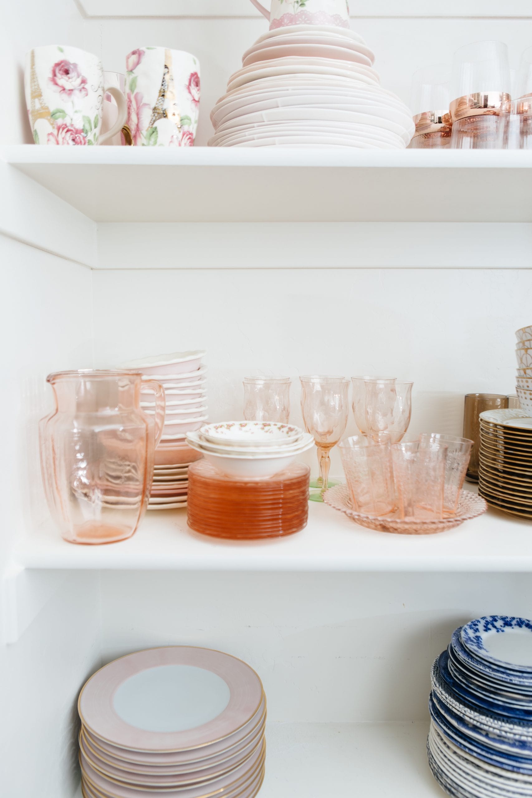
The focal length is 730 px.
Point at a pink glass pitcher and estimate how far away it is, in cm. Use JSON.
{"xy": [100, 452], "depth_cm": 88.0}
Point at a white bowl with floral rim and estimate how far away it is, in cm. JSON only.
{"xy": [249, 461], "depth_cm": 88.2}
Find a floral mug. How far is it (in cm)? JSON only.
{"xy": [68, 97], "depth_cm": 85.8}
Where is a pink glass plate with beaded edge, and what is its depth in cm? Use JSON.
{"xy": [409, 525], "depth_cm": 90.3}
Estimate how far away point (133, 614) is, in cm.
121.4
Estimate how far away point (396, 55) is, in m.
1.123
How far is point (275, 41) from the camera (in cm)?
92.6
